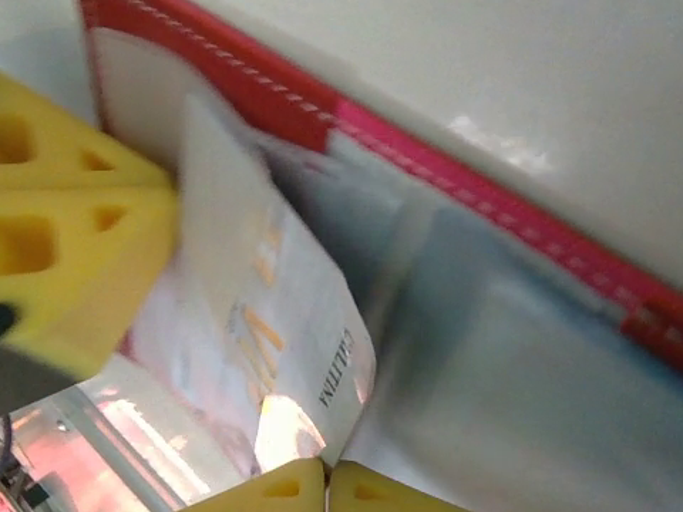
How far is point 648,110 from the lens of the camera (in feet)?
0.174

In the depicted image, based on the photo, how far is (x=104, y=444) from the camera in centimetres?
29.9

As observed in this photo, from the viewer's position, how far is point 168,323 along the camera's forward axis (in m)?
0.123

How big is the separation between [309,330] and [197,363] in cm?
4.8

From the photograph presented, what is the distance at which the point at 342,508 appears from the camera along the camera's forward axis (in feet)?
0.235

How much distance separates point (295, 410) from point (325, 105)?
50 mm

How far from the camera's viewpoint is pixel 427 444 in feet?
0.324

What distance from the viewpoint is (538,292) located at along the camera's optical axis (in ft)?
0.228

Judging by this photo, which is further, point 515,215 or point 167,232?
point 167,232

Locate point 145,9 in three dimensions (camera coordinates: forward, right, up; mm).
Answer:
(94, -33, 41)

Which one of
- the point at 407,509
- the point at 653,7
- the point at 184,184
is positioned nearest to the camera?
the point at 653,7

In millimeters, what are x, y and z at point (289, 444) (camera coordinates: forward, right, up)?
(100, -9, -34)

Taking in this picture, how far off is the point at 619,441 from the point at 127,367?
0.179 m

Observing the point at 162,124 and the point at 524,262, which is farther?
the point at 162,124

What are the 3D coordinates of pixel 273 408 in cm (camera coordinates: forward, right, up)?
(10.0, -1.2, -2.8)

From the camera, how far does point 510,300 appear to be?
0.073 m

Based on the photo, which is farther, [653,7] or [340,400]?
[340,400]

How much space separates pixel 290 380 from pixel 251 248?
2.3cm

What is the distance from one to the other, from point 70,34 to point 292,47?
65mm

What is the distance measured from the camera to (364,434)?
0.112 meters

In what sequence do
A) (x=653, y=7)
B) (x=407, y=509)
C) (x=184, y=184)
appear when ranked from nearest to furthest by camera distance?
(x=653, y=7) < (x=407, y=509) < (x=184, y=184)

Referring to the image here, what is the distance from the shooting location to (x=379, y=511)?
0.071m

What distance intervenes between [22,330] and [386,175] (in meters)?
0.057
